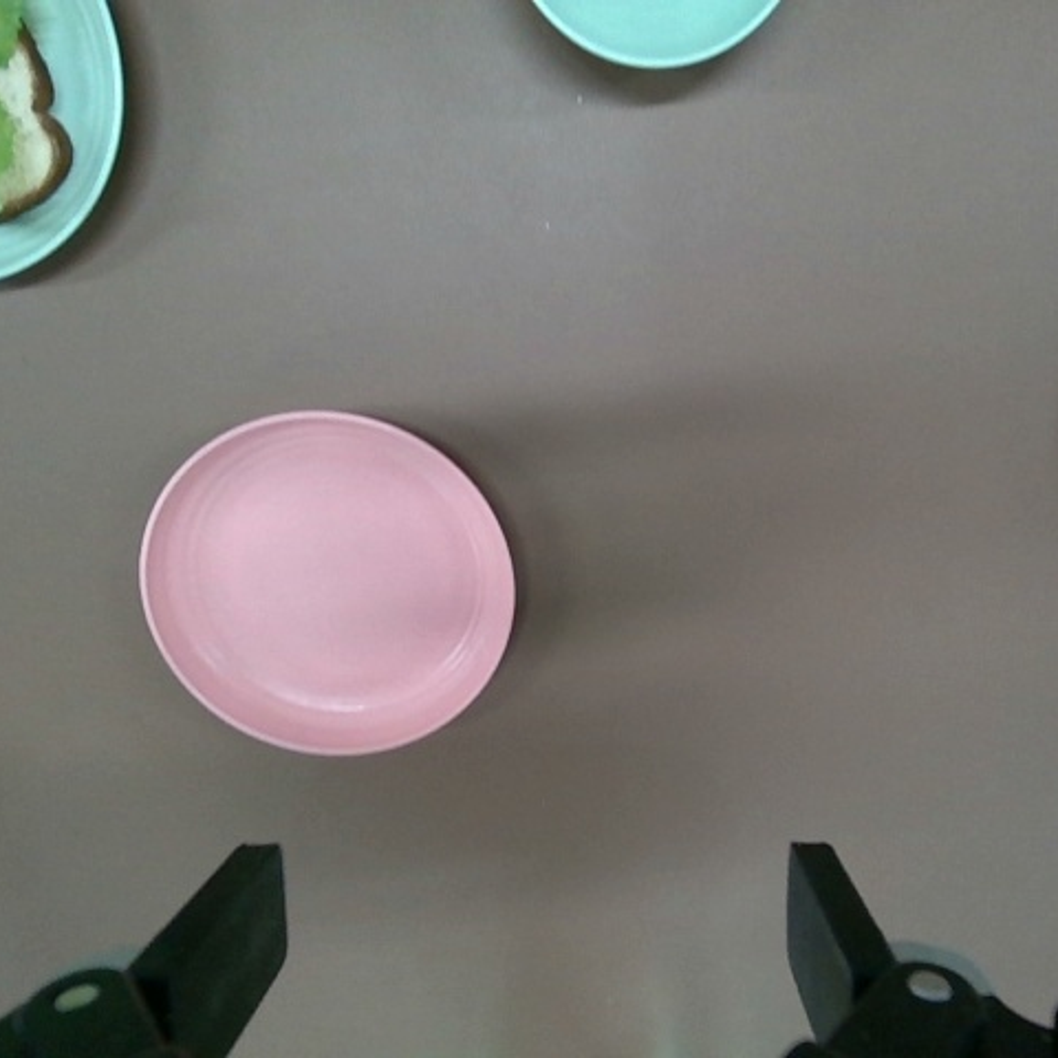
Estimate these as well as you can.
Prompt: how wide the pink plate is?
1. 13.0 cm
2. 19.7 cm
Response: 2

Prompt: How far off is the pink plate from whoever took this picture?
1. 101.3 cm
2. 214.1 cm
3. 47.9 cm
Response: 3

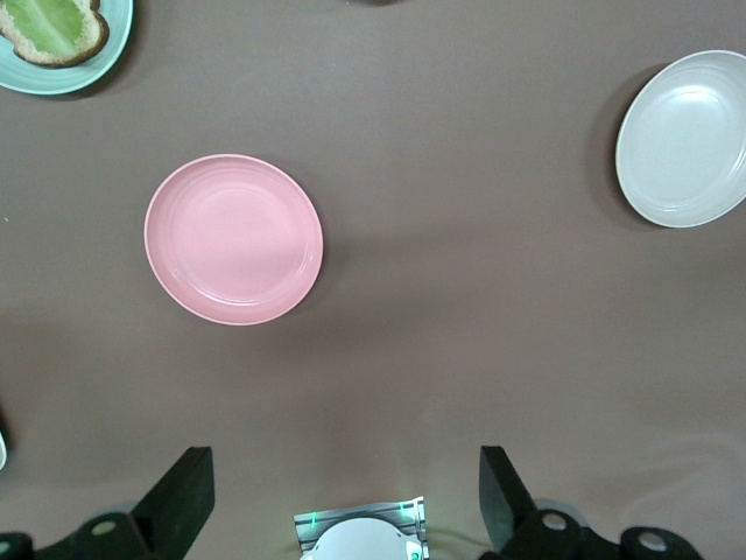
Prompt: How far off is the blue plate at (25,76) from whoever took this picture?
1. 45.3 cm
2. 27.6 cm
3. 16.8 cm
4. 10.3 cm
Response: 1

